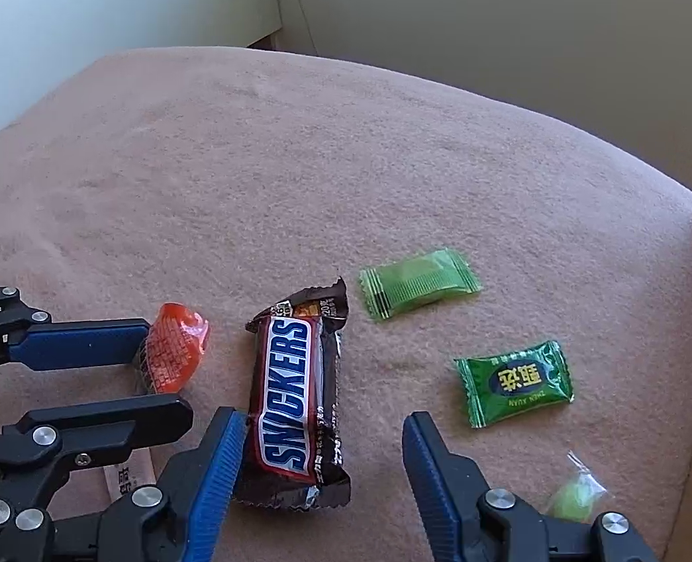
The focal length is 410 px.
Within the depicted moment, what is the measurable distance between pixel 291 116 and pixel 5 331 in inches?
8.13

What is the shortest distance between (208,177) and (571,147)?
22.2cm

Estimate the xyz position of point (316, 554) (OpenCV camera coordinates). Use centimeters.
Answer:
(-0.8, 8.4, 10.6)

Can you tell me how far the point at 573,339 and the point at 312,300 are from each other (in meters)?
0.107

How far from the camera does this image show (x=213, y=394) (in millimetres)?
142

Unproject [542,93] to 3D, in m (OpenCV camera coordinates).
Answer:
(0.319, -0.306, 0.555)

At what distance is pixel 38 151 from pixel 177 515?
1.160 feet

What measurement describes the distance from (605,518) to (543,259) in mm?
130

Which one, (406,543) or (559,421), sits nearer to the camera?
(406,543)

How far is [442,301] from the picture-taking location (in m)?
0.162

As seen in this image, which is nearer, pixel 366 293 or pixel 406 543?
pixel 406 543

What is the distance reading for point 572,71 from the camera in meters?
0.497

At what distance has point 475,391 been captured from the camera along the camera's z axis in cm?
13.5

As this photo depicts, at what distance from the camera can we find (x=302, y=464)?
4.17 inches

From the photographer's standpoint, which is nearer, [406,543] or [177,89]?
[406,543]

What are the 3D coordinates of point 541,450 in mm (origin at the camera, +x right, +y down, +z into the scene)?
(70, 57, 123)

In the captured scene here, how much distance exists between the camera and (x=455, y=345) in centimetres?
15.0

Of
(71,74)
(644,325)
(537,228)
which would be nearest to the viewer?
(644,325)

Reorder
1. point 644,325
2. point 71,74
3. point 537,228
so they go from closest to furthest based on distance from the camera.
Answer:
point 644,325, point 537,228, point 71,74

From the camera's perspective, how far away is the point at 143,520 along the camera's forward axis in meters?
0.059

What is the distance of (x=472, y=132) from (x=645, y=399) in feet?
0.581

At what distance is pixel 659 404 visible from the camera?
0.416 feet

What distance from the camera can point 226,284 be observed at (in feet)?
0.569
